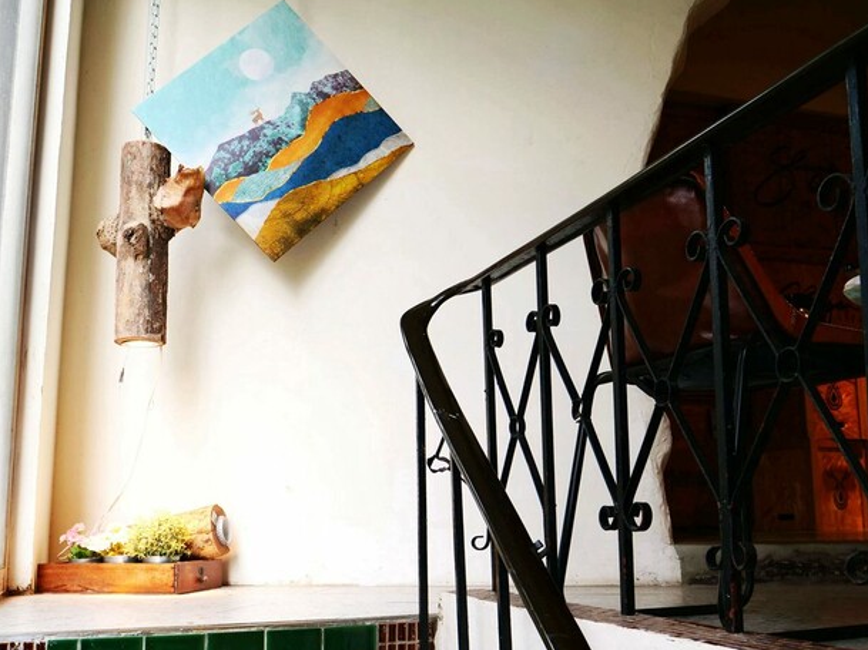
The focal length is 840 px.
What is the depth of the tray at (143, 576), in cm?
230.0
